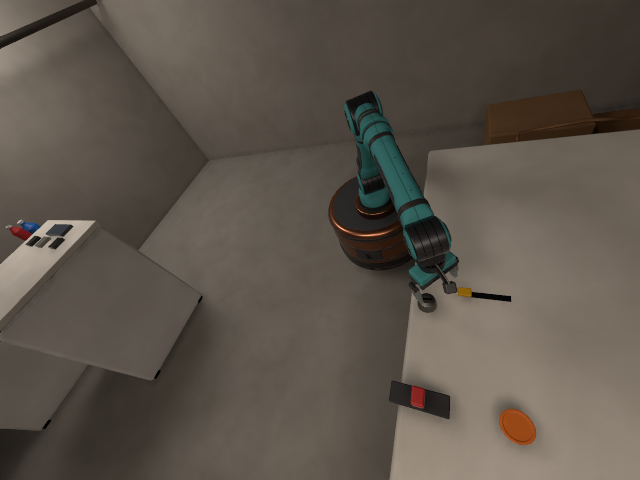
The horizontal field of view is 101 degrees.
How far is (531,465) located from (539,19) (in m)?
2.512

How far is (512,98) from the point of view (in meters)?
2.177

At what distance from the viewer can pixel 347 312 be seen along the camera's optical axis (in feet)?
5.722

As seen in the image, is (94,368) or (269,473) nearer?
(269,473)

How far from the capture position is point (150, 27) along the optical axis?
2580 mm

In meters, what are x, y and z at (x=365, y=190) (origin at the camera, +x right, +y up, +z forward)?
(0.249, 0.271, 1.452)

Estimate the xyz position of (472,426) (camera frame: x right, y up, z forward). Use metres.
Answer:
(0.351, -0.429, 0.610)

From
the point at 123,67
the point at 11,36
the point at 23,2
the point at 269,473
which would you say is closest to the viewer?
the point at 269,473

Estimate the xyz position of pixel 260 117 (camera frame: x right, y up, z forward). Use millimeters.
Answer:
(-686, 1412, 3054)

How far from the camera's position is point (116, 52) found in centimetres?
281.6

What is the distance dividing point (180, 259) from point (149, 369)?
111.3cm

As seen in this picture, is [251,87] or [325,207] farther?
[251,87]

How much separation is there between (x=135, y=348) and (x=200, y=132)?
2.794 m

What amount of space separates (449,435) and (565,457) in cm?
21.2

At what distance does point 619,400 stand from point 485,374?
0.241 m

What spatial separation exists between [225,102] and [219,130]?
45.8cm

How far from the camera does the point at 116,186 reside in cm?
286.3

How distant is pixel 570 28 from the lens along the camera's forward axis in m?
1.760

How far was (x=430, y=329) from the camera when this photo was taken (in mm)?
764

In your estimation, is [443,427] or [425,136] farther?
[425,136]

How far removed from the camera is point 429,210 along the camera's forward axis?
585 millimetres

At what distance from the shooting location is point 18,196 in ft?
7.277

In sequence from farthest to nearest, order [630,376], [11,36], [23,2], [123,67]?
1. [123,67]
2. [23,2]
3. [11,36]
4. [630,376]
